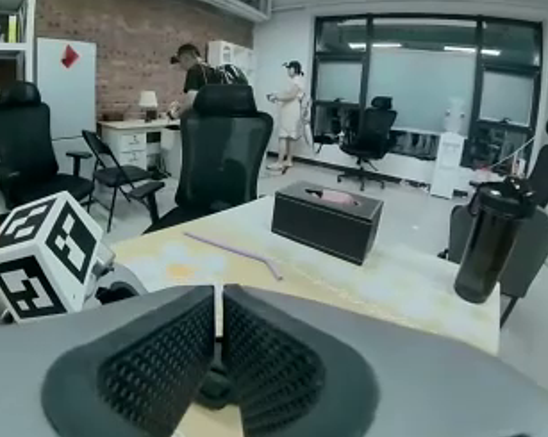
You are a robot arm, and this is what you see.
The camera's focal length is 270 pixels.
the surface at [450, 279] observed depth ... 0.5 m
Euclidean distance the surface at [450, 279] to the surface at [125, 163] ... 2.9 m
sensor-to-surface at [332, 50] distance ... 3.9 m
closer to viewer the surface at [373, 9] vs the surface at [74, 34] ... the surface at [74, 34]
farther item, the surface at [45, 24] vs the surface at [165, 157] ... the surface at [165, 157]
